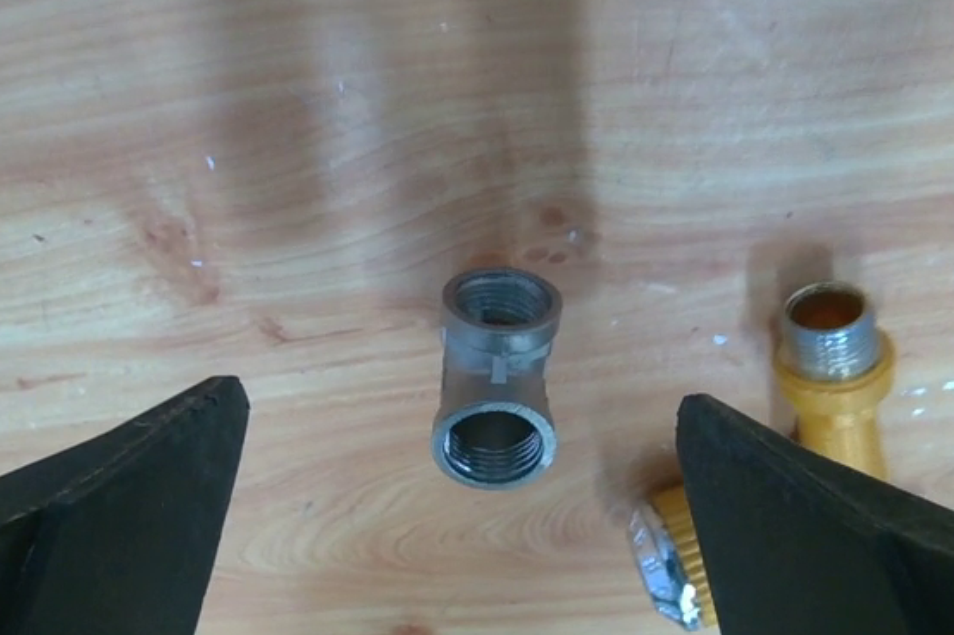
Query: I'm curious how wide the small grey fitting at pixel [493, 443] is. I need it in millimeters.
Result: 21
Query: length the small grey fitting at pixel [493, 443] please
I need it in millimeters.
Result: 49
